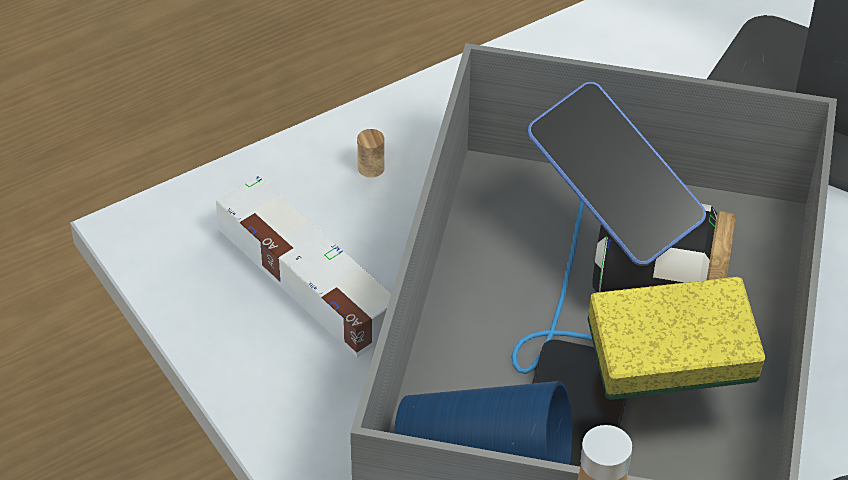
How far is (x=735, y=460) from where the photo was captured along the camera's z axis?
1440 mm

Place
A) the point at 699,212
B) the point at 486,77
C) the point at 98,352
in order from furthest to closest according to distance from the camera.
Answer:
the point at 98,352 > the point at 486,77 > the point at 699,212

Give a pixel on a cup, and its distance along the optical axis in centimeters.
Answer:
(495, 419), 136.2 centimeters

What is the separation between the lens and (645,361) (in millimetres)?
1374

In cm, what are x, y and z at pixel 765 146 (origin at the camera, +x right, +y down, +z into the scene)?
(27.9, -7.6, 157.7)

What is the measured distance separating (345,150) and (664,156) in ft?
0.89

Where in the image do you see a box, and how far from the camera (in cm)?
[305,264], 152.1 cm

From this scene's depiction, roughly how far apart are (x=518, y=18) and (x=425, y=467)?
174.2 cm

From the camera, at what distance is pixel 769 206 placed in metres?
1.61

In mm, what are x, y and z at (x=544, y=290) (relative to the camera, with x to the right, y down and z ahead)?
(97, 40, 1549)

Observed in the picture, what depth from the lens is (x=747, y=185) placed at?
1614mm

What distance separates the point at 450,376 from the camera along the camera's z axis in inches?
58.67

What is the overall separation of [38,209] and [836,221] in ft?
4.63

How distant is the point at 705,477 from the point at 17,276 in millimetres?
1422

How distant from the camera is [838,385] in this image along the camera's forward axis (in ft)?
4.89

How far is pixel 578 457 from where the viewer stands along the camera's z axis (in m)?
1.43

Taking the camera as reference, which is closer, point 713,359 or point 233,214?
point 713,359

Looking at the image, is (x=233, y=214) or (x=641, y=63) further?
(x=641, y=63)

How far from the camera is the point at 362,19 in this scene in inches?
117.30
